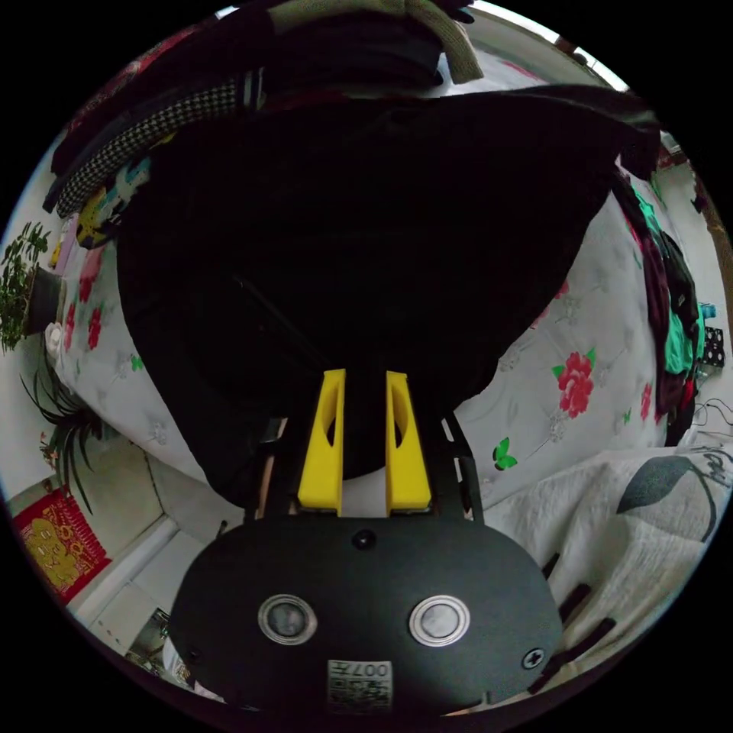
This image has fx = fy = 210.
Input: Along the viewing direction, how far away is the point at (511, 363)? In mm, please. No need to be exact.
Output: 225 millimeters
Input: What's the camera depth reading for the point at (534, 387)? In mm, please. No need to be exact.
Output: 227 millimeters
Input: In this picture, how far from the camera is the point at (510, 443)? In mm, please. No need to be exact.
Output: 230 millimeters
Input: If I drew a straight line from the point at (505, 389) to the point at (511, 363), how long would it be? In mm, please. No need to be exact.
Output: 33 millimeters
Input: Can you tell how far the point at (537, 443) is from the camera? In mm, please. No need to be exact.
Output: 230 millimeters
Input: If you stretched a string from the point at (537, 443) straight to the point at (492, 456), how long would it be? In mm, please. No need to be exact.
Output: 77 millimeters
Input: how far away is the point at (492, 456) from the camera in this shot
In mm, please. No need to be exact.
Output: 230 millimeters
